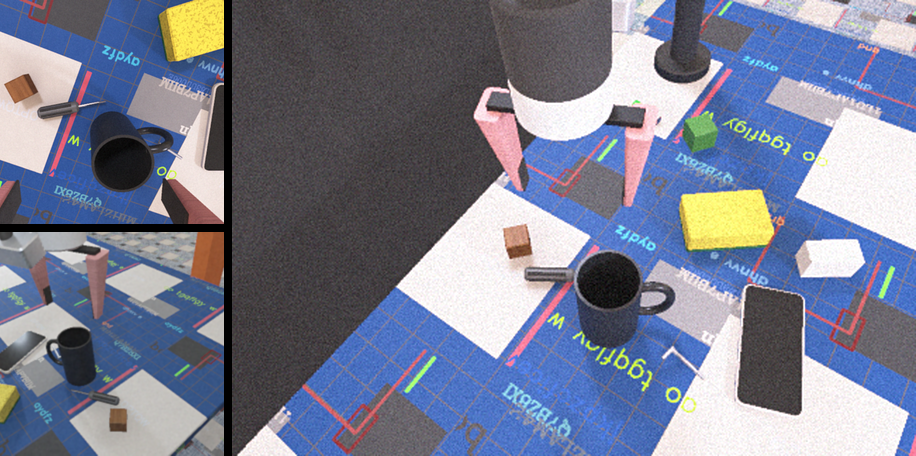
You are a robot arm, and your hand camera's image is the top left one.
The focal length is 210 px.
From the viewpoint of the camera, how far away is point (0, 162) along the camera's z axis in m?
0.319

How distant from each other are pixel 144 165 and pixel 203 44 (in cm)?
16.9

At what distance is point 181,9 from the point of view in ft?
0.869

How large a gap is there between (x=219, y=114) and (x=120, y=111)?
147 mm

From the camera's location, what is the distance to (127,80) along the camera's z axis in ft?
1.029

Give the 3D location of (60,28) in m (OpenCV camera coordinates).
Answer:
(-0.073, -0.118, 0.285)

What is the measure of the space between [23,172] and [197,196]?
298 millimetres

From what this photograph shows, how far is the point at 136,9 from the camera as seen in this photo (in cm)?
29.2

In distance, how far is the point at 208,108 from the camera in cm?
33.9

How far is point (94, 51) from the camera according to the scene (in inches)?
11.73

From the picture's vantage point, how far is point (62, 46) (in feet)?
0.953

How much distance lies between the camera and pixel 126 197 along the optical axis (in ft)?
1.182

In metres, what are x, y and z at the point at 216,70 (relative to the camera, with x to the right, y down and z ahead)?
(0.150, -0.061, 0.326)

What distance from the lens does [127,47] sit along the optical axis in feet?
0.992

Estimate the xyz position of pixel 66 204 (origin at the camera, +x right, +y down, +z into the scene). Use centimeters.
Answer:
(-8.0, 16.1, 35.1)
